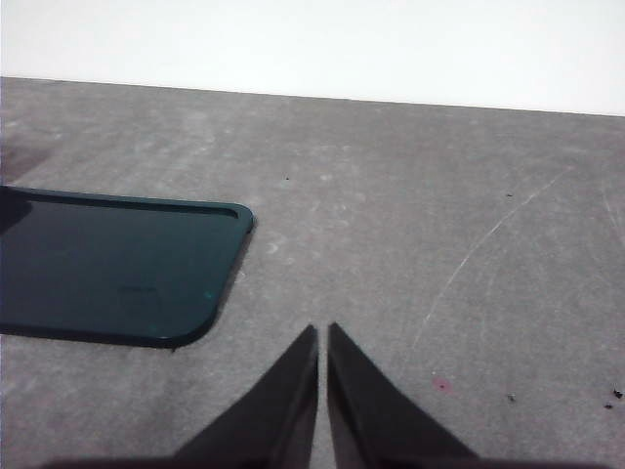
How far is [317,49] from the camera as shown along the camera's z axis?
650 mm

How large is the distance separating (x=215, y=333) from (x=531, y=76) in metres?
0.595

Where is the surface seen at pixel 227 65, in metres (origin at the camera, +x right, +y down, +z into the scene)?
(-0.143, -0.256, 0.677)

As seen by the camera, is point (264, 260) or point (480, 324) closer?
point (480, 324)

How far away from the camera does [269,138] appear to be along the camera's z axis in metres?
0.548

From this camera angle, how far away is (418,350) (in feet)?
0.889

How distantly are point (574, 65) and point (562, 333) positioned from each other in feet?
1.632

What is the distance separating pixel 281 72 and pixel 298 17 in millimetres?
81

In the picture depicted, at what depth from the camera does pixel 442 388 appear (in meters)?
0.248

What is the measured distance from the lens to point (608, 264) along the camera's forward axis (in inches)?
13.86

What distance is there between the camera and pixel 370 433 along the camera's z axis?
0.236ft

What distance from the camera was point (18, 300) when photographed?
0.949 feet

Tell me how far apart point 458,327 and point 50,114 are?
1.903 ft

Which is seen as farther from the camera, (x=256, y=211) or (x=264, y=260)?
(x=256, y=211)

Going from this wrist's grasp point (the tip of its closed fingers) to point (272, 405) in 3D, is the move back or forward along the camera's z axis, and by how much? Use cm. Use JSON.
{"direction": "back", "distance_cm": 4.2}

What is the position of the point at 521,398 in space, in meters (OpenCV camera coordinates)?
(0.111, 0.091, 0.244)

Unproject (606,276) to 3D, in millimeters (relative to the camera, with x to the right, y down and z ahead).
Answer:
(220, 33, 339)

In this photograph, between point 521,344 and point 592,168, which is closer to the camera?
point 521,344

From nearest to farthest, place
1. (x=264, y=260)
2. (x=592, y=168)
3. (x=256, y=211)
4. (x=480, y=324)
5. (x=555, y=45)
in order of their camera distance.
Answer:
(x=480, y=324) → (x=264, y=260) → (x=256, y=211) → (x=592, y=168) → (x=555, y=45)

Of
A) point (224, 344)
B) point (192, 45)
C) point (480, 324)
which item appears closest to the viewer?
point (224, 344)

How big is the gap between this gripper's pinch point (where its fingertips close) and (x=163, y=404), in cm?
15.1

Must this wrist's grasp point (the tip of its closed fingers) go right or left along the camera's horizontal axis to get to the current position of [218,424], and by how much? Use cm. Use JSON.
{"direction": "left", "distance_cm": 1.8}

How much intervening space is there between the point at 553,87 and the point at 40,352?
69.3cm

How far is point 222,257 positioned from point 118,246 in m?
0.083

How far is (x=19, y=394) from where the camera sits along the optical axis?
23.5 centimetres

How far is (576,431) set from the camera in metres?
0.228

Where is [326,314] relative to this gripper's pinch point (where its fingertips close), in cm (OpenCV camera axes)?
(0.3, 2.4, 17.1)
